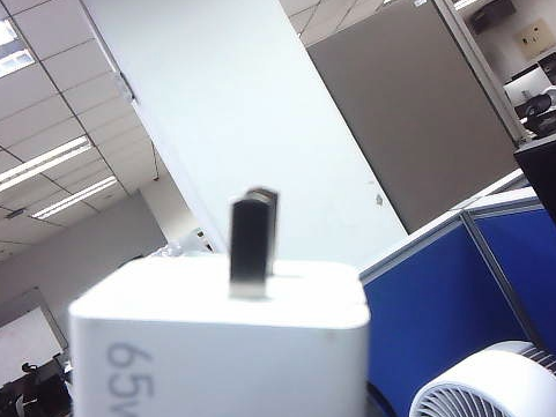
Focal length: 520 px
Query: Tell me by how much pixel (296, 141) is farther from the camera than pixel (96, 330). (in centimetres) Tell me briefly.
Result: Something like 176.0 cm.
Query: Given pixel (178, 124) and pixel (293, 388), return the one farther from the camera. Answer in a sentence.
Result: The farther one is pixel (178, 124).
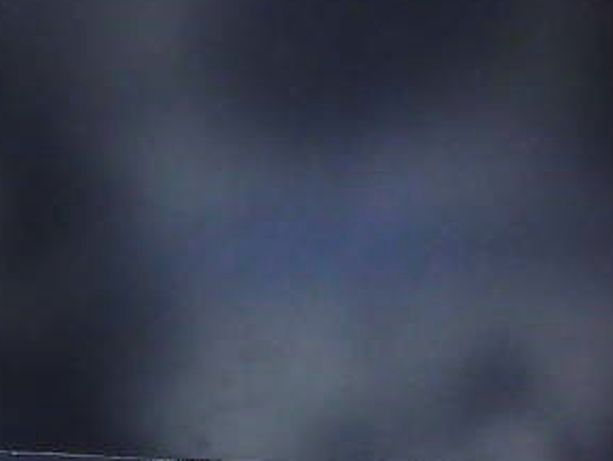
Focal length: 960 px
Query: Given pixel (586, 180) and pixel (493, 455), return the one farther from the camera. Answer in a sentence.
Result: The farther one is pixel (493, 455).
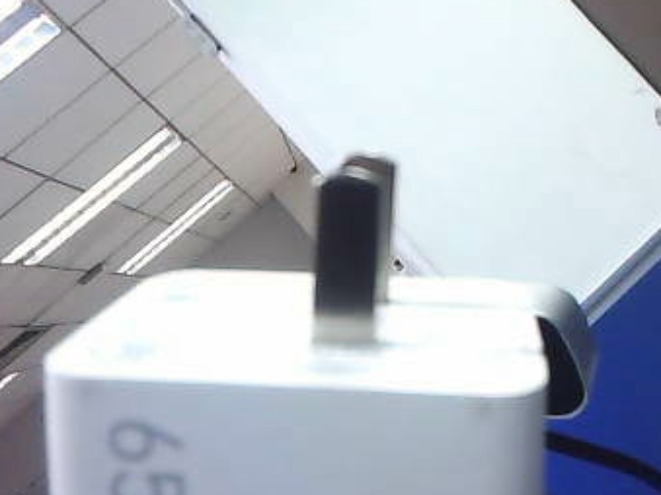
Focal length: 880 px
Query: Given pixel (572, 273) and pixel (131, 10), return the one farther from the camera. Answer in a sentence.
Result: The farther one is pixel (131, 10).
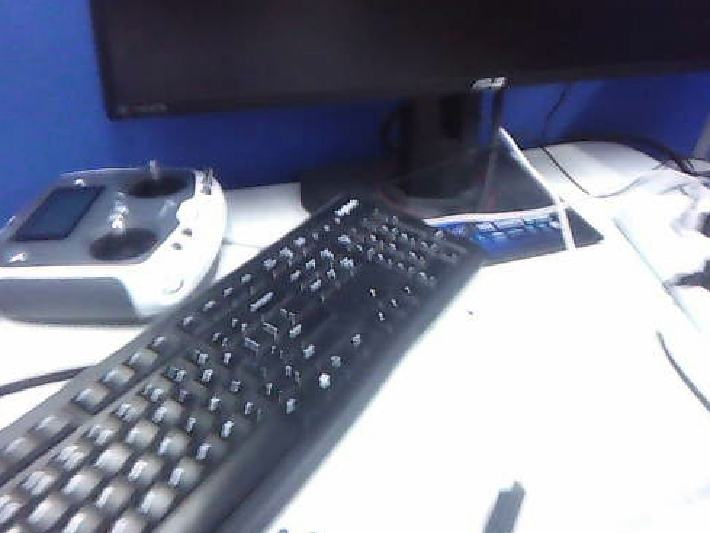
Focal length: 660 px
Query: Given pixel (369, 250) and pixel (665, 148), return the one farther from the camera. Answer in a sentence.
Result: The farther one is pixel (665, 148).
